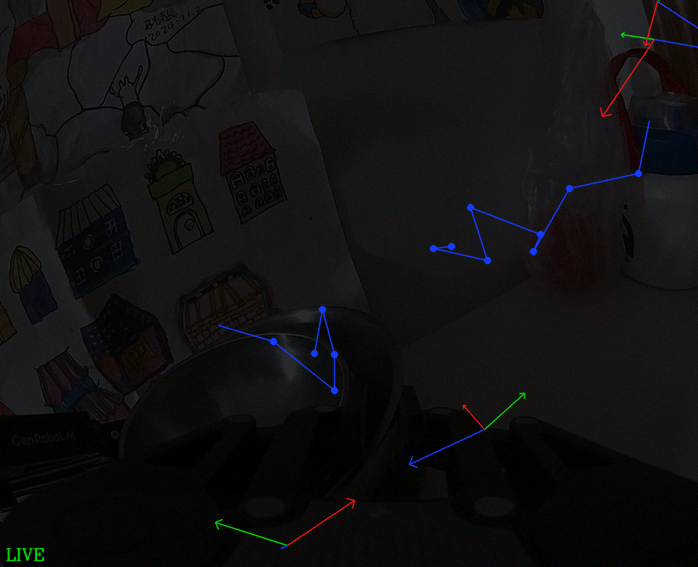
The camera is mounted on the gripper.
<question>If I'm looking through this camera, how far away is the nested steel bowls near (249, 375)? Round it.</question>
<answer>20 centimeters.</answer>
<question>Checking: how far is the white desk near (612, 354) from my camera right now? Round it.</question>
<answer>22 centimeters.</answer>
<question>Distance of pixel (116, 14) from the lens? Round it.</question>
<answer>18 centimeters.</answer>
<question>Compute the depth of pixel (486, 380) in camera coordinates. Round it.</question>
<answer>25 centimeters.</answer>
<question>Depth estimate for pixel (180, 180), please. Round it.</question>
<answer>23 centimeters.</answer>
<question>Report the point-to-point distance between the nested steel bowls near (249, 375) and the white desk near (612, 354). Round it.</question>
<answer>24 centimeters.</answer>
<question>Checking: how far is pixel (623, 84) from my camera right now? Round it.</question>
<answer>31 centimeters.</answer>
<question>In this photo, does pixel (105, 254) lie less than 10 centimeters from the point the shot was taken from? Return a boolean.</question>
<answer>False</answer>
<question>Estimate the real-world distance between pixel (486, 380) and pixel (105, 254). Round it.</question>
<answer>28 centimeters.</answer>
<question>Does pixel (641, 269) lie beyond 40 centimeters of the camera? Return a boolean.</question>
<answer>False</answer>
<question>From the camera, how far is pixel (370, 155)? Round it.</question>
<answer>27 centimeters.</answer>
